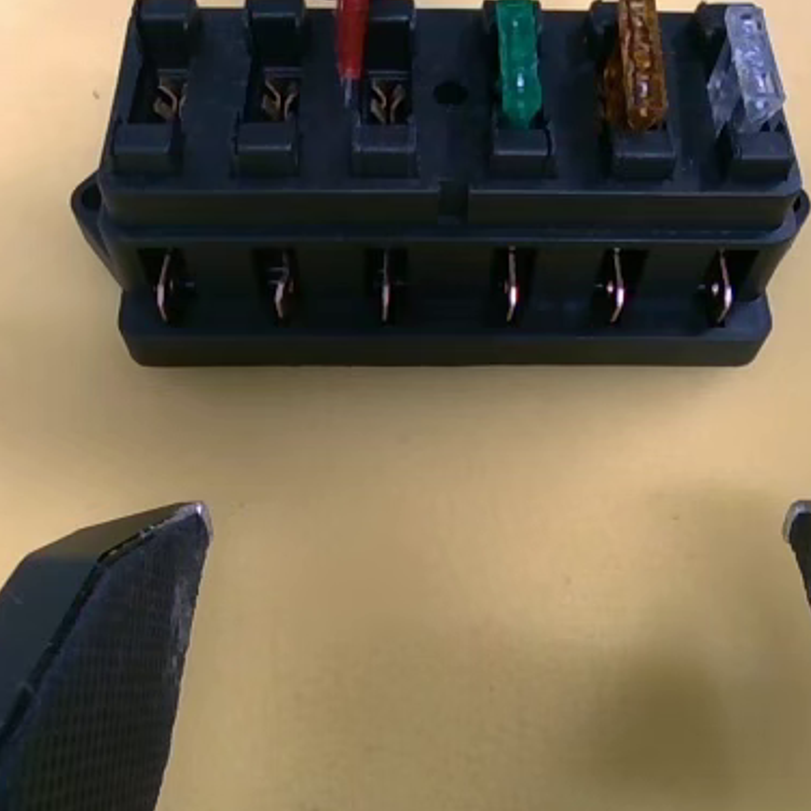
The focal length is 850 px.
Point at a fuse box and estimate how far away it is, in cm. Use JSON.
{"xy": [561, 186], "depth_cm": 10.5}
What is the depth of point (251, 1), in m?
0.11
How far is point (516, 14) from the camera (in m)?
0.11
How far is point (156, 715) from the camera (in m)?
0.08
